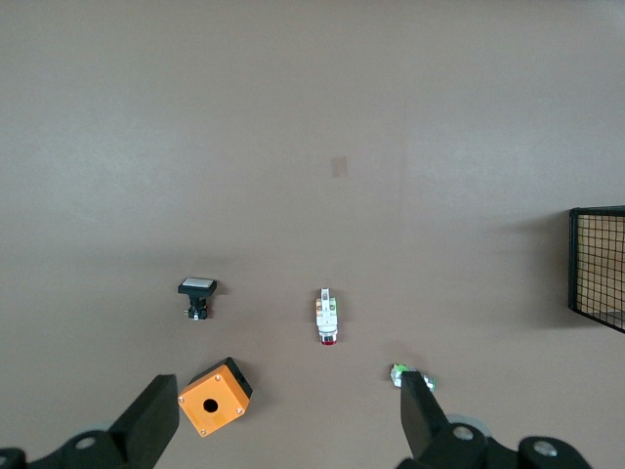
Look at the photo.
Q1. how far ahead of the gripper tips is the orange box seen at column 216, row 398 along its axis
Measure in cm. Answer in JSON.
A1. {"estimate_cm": 36.1}

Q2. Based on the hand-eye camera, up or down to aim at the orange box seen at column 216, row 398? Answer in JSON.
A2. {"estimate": "down"}

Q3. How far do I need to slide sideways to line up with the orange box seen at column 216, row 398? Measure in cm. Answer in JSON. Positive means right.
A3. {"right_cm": -13.3}

